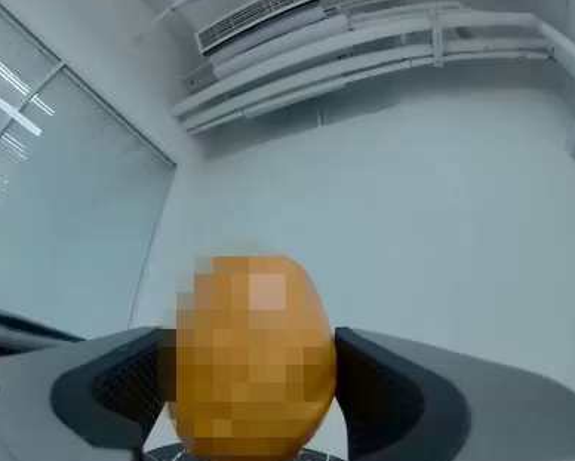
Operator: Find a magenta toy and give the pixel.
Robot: I can't tell, because I don't see any magenta toy.
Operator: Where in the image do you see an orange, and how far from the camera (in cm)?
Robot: x=254, y=360, 7.7 cm
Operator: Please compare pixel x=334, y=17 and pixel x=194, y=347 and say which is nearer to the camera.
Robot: It's pixel x=194, y=347.
